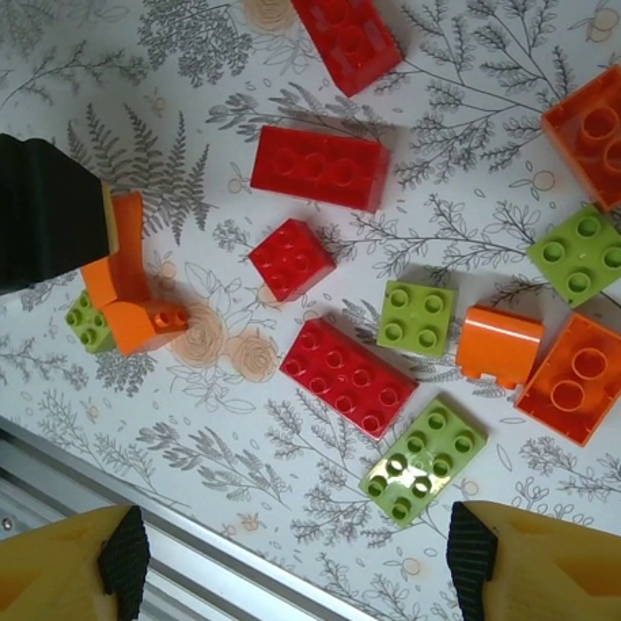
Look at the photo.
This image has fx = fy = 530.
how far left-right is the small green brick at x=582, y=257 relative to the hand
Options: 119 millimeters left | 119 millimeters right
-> 119 millimeters right
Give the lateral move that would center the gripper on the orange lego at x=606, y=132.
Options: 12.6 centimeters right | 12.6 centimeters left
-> 12.6 centimeters right
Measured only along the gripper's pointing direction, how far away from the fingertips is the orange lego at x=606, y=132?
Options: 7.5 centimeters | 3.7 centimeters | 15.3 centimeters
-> 15.3 centimeters
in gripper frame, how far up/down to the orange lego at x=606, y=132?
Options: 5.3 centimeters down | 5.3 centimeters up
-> 5.3 centimeters up
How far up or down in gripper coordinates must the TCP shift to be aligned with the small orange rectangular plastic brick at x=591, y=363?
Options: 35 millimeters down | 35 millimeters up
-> 35 millimeters down
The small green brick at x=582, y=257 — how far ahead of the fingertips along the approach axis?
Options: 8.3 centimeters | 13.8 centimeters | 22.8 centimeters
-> 13.8 centimeters
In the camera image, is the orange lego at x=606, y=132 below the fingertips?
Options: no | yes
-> no
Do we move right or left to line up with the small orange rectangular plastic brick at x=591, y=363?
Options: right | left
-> right
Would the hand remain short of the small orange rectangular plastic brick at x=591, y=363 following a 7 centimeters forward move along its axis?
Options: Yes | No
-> Yes
